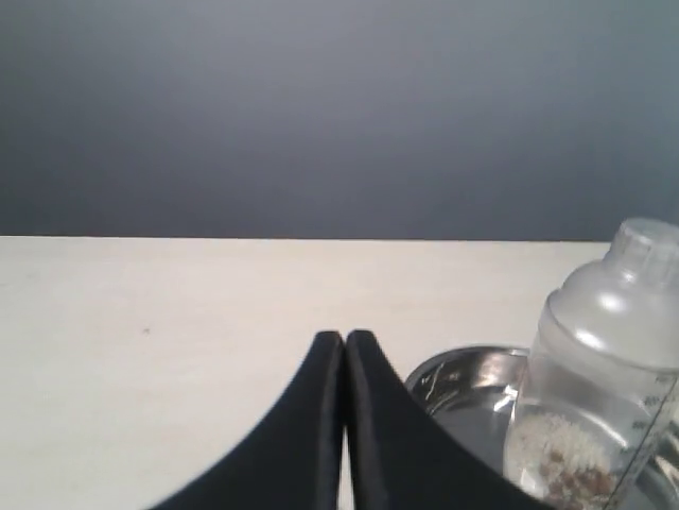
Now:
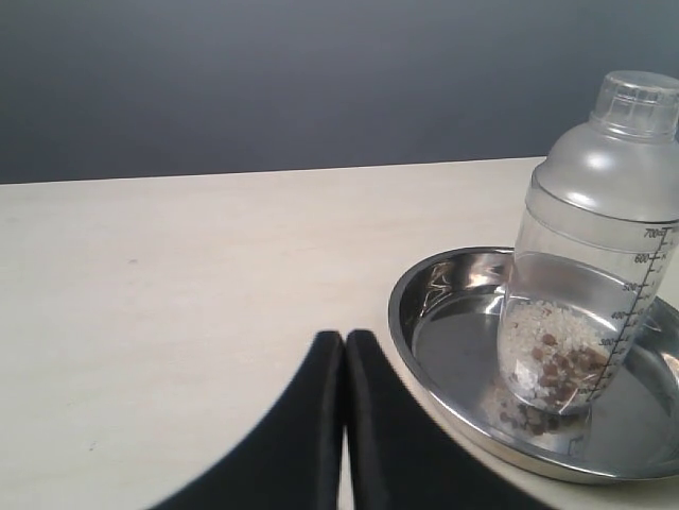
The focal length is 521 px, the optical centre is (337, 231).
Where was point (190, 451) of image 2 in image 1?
out of view
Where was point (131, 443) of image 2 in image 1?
out of view
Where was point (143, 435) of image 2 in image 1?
out of view
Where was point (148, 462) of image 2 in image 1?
out of view
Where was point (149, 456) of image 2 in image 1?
out of view
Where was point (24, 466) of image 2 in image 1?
out of view
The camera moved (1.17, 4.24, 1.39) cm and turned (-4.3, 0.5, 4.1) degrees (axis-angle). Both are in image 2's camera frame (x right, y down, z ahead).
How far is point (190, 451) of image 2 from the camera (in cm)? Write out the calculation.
Same point in image 1: out of view, so can't triangulate
Depth by eye ≈ 32.4 cm
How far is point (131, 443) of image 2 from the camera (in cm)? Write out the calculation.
Same point in image 1: out of view, so can't triangulate
Depth by eye ≈ 32.7 cm
